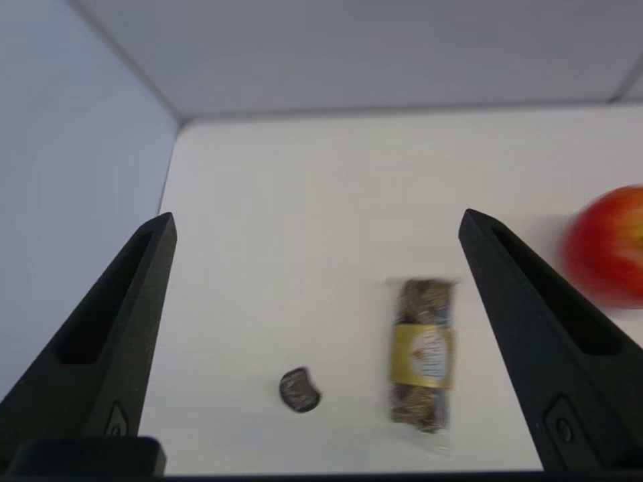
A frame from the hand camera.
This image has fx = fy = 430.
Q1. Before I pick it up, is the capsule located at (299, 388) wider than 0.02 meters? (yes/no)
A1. Yes

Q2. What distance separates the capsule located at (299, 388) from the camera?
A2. 35.6 centimeters

